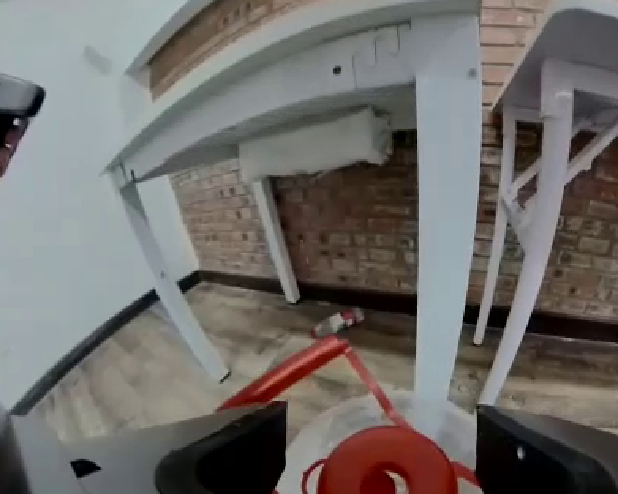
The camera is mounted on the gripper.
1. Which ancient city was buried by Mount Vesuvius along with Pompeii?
Herculaneum
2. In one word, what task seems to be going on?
Cleaning
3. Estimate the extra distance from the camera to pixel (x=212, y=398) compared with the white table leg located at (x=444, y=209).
58.0 centimeters
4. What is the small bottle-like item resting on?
The wood-look floor
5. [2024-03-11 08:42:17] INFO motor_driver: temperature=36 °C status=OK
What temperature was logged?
36 °C
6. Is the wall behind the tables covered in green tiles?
No, the wall behind the tables is brick.
